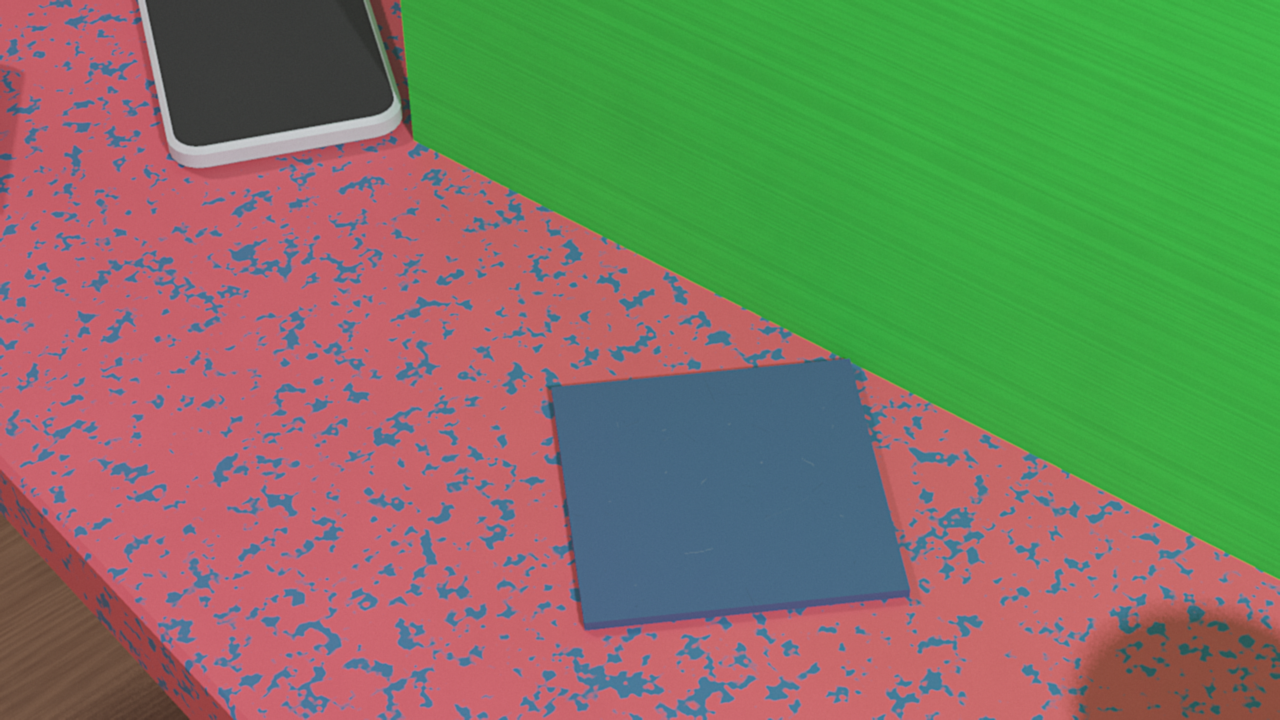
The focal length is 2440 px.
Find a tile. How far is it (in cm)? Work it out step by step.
Location: (724, 495)
Opposite edges: (568, 508), (880, 476)
Apparent span = √((880 - 568)² + (508 - 476)²) = 314 px
Real span ≈ 8.3 cm
Depth = focal length · real span / apparent span = 2440 · 8.3 / 314 = 64.5 cm
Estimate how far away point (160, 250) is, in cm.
71.2
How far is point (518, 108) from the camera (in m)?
0.704
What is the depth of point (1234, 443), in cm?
60.3
